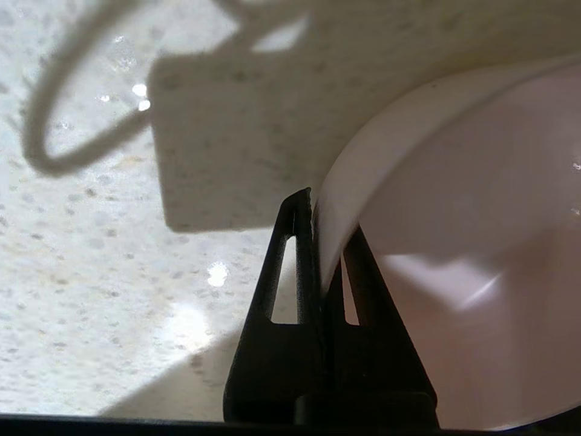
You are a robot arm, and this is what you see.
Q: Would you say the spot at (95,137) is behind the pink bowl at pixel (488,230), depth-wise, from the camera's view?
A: no
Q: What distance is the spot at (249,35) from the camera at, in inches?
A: 4.2 in
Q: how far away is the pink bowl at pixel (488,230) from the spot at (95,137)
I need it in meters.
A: 0.144 m
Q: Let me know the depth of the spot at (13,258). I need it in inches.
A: 5.2 in
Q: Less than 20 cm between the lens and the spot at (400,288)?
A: yes
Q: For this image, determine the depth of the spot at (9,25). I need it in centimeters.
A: 9.7 cm
